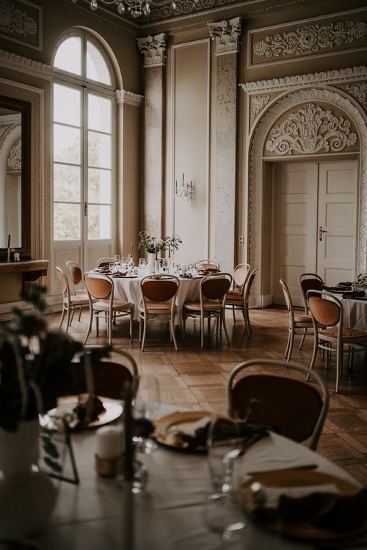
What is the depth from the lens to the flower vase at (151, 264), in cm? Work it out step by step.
Edge pixels: (151, 252), (151, 274)
Physical size across the line of sight ≈ 27.4 cm
Size in the image = 274 − 252 = 22 px
Focal length ≈ 560 px
Distance from the camera = focal length × physical size / size in the image = 560 × 27.4 / 22 = 697.5 cm
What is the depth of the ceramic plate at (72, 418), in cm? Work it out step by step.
Edge pixels: (40, 416), (123, 411)
Physical size across the line of sight ≈ 28.5 cm
Size in the image = √((123 − 40)² + (416 − 411)²) = 83 px
Distance from the camera = focal length × physical size / size in the image = 560 × 28.5 / 83 = 192.3 cm
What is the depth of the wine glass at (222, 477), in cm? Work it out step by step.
Edge pixels: (222, 415), (225, 539)
Physical size across the line of sight ≈ 28.5 cm
Size in the image = √((225 − 222)² + (539 − 415)²) = 124 px
Distance from the camera = focal length × physical size / size in the image = 560 × 28.5 / 124 = 128.7 cm
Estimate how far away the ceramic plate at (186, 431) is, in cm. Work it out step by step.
Edge pixels: (153, 422), (211, 422)
Physical size across the line of sight ≈ 18.3 cm
Size in the image = 211 − 153 = 58 px
Distance from the camera = focal length × physical size / size in the image = 560 × 18.3 / 58 = 176.7 cm
